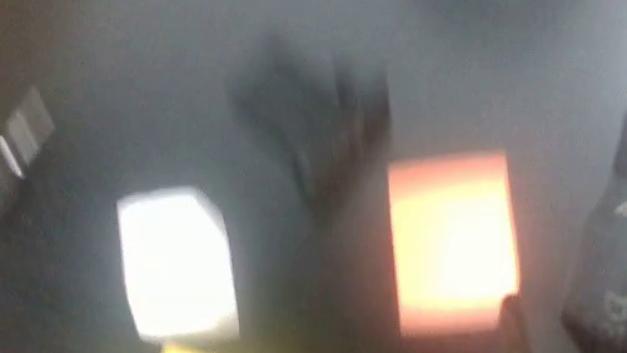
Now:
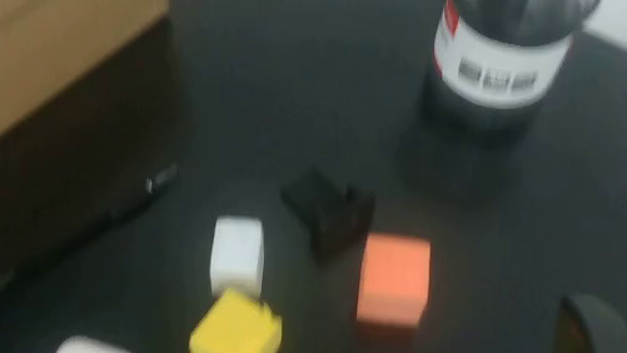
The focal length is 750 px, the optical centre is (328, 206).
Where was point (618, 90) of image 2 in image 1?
out of view
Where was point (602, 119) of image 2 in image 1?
out of view
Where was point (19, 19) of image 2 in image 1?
out of view
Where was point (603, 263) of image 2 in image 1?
out of view
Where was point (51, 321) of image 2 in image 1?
out of view
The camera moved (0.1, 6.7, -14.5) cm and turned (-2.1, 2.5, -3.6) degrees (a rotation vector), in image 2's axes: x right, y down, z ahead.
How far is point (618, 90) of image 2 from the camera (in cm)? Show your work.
Same point in image 1: out of view, so can't triangulate
Depth ≈ 53.6 cm
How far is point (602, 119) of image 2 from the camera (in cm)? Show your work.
Same point in image 1: out of view, so can't triangulate
Depth ≈ 52.3 cm
